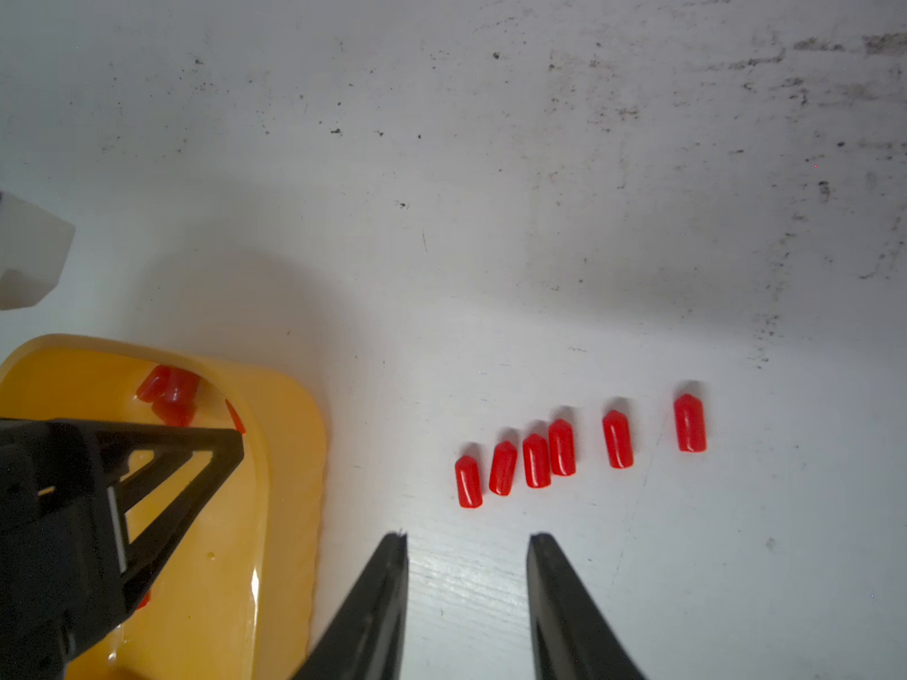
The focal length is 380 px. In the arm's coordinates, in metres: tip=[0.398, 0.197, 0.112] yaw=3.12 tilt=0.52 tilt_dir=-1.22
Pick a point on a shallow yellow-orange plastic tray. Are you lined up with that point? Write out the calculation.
Shallow yellow-orange plastic tray: at (221, 624)
Where the gripper would land: (500, 452)
Error right in the picture ≈ -0.165 m
Error up in the picture ≈ -0.106 m
Picture right, in the arm's axes = (cos(yaw), sin(yaw)) = (cos(3.12), sin(3.12)) = (-1.000, 0.022)
Picture up, in the arm's axes = (-sin(yaw), cos(yaw)) = (-0.022, -1.000)
Move = error right · picture right + error up · picture up = -0.165 · (-1.000, 0.022) + (-0.106) · (-0.022, -1.000) = (0.167, 0.102) m
Target = tip + move = (0.398, 0.197) + (0.167, 0.102) = (0.565, 0.299) m
Length of the move = √(0.167² + 0.102²) = 0.196 m
Lined up (within 0.02 m)? 0.196 ≥ 0.02, so no
